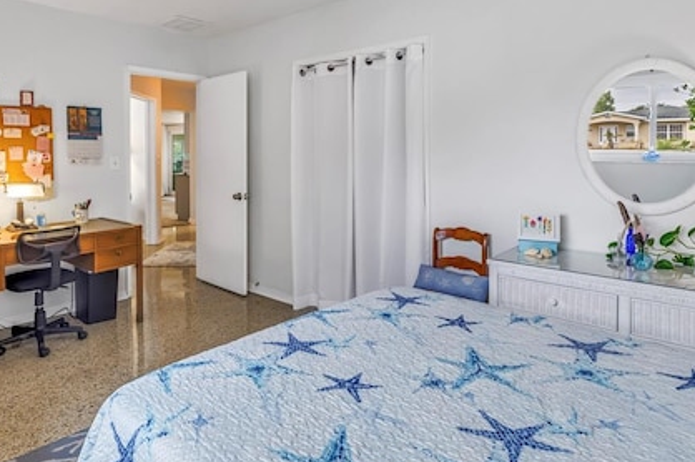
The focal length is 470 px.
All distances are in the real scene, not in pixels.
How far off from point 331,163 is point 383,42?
3.40 feet

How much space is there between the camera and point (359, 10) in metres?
3.53

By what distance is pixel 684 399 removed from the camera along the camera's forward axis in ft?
4.82

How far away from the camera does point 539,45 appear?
2.79 m

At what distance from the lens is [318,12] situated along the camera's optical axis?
12.4ft

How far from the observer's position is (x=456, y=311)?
219cm

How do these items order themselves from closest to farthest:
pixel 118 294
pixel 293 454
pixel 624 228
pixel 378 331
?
pixel 293 454 → pixel 378 331 → pixel 624 228 → pixel 118 294

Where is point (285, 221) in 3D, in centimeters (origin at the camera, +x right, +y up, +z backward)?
(-58, 10, -431)

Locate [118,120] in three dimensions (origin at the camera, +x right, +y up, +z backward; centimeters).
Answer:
(-207, 101, -412)

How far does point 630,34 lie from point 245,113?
3.03 meters

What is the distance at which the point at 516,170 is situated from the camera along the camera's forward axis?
2963 millimetres

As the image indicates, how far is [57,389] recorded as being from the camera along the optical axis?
2.78 meters

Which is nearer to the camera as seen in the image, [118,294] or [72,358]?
[72,358]

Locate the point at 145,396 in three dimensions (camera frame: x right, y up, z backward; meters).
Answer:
(-0.60, -0.48, -1.42)

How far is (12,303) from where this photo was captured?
12.2 feet

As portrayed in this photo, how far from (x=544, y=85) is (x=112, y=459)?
9.08 ft

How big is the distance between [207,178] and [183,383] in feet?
11.7

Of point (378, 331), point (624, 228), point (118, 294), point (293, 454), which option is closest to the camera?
point (293, 454)

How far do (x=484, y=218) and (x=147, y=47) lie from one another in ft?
11.1

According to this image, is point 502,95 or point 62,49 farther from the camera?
point 62,49

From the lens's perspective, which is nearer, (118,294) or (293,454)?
(293,454)

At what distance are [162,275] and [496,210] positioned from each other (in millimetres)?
3814

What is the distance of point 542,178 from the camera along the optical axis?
286 cm
